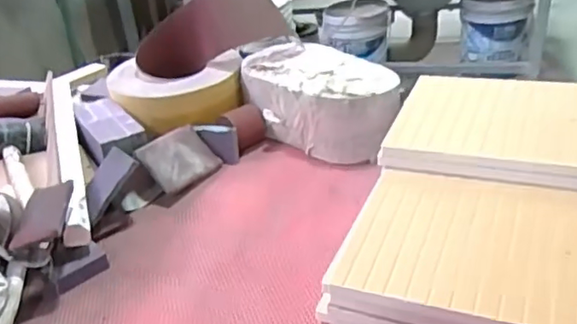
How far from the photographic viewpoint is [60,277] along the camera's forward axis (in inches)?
28.70

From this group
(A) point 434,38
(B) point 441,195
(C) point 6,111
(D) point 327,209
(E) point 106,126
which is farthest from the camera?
(A) point 434,38

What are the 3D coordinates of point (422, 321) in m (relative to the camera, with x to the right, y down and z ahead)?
(0.124, 0.151, 0.568)

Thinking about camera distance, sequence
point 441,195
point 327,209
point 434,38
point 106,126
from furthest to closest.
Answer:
point 434,38
point 106,126
point 327,209
point 441,195

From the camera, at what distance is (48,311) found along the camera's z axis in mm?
702

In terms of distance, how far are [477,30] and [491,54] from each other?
0.367 ft

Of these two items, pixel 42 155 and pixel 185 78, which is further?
pixel 185 78

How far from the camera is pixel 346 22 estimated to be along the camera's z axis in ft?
8.139

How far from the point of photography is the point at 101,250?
2.552ft

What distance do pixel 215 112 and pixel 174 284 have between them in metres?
0.392

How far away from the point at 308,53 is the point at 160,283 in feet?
1.681

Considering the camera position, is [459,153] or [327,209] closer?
[459,153]

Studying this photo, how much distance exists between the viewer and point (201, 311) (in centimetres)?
68.2

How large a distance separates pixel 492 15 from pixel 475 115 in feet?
6.109

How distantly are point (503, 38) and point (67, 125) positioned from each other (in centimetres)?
201.7

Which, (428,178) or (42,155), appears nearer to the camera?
(428,178)

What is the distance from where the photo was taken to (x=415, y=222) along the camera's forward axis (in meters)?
0.668

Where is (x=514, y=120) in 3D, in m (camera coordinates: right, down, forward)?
(0.275, -0.049, 0.775)

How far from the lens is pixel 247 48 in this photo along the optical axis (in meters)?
1.071

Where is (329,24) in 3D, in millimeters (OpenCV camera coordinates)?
(159, -565, 2537)

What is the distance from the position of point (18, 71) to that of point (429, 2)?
1669 mm

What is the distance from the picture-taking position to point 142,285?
0.722m

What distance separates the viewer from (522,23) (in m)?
2.487
